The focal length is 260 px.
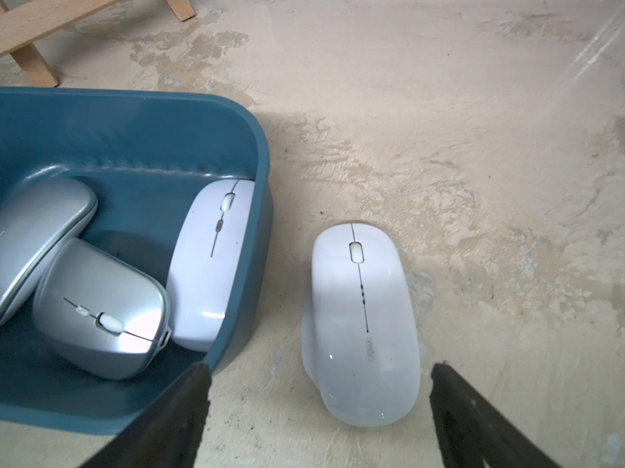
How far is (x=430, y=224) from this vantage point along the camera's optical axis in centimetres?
19.0

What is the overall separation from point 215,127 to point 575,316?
0.256 m

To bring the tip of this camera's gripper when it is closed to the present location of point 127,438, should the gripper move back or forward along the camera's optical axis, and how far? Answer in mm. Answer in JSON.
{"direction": "back", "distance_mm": 32}

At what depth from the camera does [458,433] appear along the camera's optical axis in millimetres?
79

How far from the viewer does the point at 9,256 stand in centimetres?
18.4

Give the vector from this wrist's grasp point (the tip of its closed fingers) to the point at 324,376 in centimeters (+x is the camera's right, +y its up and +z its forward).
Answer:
(0.3, -2.0, 4.4)

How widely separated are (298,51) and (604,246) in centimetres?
29.4

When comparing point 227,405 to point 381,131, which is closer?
point 227,405

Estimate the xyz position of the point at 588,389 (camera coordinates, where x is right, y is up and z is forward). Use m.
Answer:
(0.159, -0.084, 0.147)

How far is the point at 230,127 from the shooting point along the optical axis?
17.0 centimetres

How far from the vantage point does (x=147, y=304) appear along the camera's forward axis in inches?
6.16

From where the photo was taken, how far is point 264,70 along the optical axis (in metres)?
0.261

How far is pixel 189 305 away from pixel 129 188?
0.125 meters

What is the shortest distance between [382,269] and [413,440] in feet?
0.297

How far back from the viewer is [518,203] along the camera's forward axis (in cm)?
18.9

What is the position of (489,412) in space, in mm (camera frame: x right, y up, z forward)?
(47, -45, 69)

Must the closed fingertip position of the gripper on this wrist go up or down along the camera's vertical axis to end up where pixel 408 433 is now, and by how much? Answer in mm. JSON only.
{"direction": "down", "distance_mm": 56}

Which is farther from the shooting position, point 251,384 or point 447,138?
point 447,138

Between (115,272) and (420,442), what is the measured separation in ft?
0.659

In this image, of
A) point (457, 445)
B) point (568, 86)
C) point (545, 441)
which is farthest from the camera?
point (568, 86)

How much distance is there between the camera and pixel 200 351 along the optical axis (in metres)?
0.166

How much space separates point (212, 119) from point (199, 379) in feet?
0.465

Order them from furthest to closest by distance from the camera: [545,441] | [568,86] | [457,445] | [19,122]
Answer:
[568,86] → [19,122] → [545,441] → [457,445]

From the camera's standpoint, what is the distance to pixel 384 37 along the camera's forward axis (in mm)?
263

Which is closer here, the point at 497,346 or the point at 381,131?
the point at 497,346

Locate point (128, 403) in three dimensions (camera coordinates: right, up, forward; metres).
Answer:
(-0.083, -0.072, 0.122)

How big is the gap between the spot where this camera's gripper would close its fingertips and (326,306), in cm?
5.4
